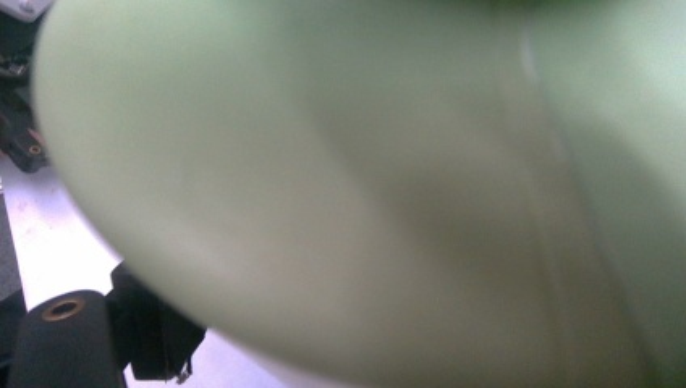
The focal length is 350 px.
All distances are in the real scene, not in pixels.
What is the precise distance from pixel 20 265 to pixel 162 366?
0.228m

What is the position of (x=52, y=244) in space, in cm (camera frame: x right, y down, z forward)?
(-19.2, 3.3, 23.1)

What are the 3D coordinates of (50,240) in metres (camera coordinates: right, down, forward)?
(-0.195, 0.030, 0.233)

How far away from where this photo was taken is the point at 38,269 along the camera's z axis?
0.222 metres

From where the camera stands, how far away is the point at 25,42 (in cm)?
21.0

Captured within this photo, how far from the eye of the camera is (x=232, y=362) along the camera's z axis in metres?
0.194

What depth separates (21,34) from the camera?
0.209 metres

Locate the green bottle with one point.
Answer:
[364,185]

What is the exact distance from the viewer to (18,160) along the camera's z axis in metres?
0.207

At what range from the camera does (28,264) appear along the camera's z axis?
0.224 meters

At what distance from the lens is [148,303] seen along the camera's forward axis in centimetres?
7.7

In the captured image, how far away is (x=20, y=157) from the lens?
0.206 metres
